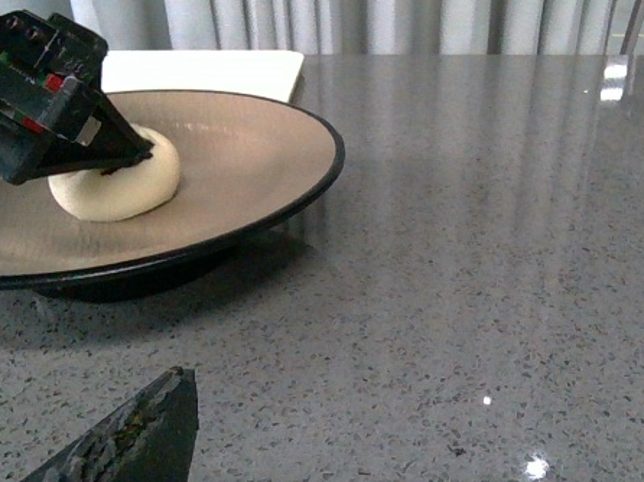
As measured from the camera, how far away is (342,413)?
196 millimetres

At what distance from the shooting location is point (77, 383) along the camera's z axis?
0.716ft

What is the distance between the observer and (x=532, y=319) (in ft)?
0.778

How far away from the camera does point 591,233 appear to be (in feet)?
0.993

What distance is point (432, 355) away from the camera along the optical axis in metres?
0.220

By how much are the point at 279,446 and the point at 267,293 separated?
3.56 inches

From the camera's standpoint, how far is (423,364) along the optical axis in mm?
216

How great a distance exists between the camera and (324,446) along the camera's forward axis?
7.22 inches

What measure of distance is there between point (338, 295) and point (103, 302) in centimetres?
10.5

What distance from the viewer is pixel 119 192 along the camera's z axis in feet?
0.998

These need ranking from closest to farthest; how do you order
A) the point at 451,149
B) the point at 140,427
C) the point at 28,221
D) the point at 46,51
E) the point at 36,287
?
the point at 140,427, the point at 36,287, the point at 46,51, the point at 28,221, the point at 451,149

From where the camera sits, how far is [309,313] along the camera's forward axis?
0.249 meters

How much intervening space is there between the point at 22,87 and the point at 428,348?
183 mm

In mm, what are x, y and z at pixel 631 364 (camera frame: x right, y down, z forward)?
(118, 47, 208)

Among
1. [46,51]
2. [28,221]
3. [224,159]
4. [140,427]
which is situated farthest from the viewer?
[224,159]

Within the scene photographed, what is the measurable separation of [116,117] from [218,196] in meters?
0.066

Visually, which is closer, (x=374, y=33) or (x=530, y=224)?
(x=530, y=224)

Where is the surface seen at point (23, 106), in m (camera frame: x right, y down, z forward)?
(-0.112, -0.051, 0.228)

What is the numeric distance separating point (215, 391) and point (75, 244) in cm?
13.0

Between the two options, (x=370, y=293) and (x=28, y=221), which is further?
(x=28, y=221)

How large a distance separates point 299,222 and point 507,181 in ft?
0.472

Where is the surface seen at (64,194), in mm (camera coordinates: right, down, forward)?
(-129, -23, 300)

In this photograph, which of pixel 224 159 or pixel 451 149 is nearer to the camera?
pixel 224 159
